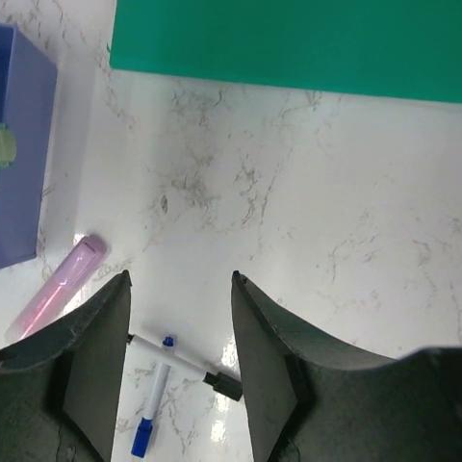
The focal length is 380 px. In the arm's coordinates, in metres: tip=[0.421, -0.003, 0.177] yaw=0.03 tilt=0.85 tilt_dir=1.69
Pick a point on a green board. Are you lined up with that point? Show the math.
Green board: at (399, 48)
Going straight down, the gripper lands at: (203, 253)
Offset right in the image: about 0.134 m
Offset up in the image: about 0.139 m
Image right, in the arm's axes = (cos(yaw), sin(yaw)) = (cos(0.03), sin(0.03)) = (1.000, 0.030)
Image up, in the arm's axes = (-sin(yaw), cos(yaw)) = (-0.030, 1.000)
Move = offset right * image right + offset up * image up = 0.134 * (1.000, 0.030) + 0.139 * (-0.030, 1.000) = (0.130, 0.143) m
New position = tip + move = (0.421, -0.003) + (0.130, 0.143) = (0.551, 0.140) m
Distance to move = sqrt(0.130^2 + 0.143^2) = 0.193 m
Lined up (within 0.02 m)? 0.193 >= 0.02, so no
